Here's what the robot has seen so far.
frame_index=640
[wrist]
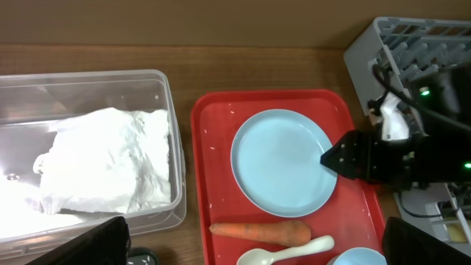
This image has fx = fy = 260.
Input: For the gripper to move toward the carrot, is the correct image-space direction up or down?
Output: Down
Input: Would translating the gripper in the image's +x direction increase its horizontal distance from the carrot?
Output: No
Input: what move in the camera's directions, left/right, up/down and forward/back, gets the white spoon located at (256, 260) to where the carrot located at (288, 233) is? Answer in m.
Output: 0.046 meters right / 0.038 meters up / 0.001 meters forward
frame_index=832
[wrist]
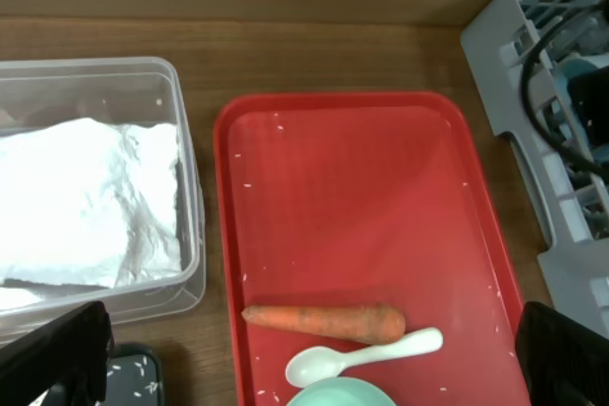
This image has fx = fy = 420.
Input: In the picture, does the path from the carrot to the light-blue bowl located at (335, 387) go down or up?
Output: Down
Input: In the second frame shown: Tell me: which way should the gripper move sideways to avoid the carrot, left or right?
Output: Left
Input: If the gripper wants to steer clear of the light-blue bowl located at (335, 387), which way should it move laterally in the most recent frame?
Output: Left
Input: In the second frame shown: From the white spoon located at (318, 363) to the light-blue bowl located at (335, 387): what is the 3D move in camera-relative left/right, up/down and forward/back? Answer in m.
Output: 0.014 meters right / 0.012 meters down / 0.019 meters back
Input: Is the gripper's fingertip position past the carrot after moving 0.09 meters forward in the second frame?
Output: No
